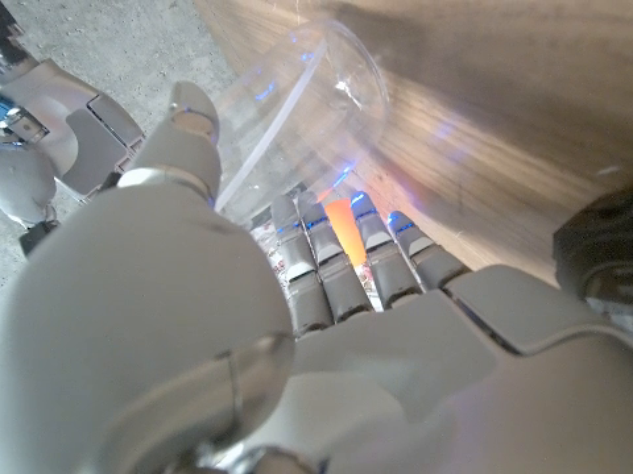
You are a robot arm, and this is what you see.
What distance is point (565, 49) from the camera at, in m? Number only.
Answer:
0.060
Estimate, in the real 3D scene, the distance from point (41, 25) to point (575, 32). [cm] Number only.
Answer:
85.7
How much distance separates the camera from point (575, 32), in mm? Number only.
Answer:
57
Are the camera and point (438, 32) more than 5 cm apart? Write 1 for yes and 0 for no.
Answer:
1
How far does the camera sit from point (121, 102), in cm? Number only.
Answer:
73.8
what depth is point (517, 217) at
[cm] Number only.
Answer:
10.7
